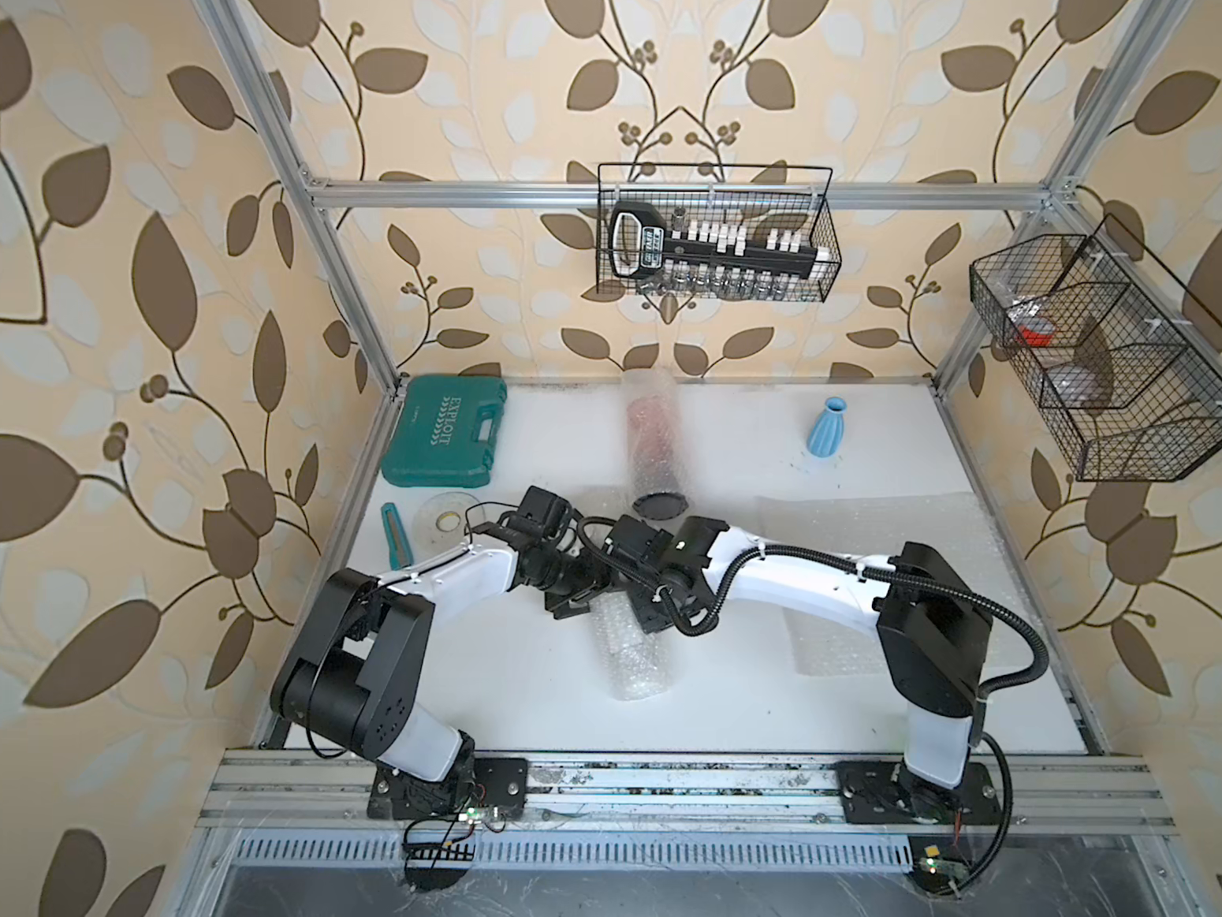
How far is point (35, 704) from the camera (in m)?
0.539
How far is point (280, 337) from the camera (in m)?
0.905
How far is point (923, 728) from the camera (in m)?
0.572
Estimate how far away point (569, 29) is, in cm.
77.6
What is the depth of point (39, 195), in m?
0.541
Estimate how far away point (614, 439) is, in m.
1.111
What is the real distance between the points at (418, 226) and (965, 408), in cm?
114.3
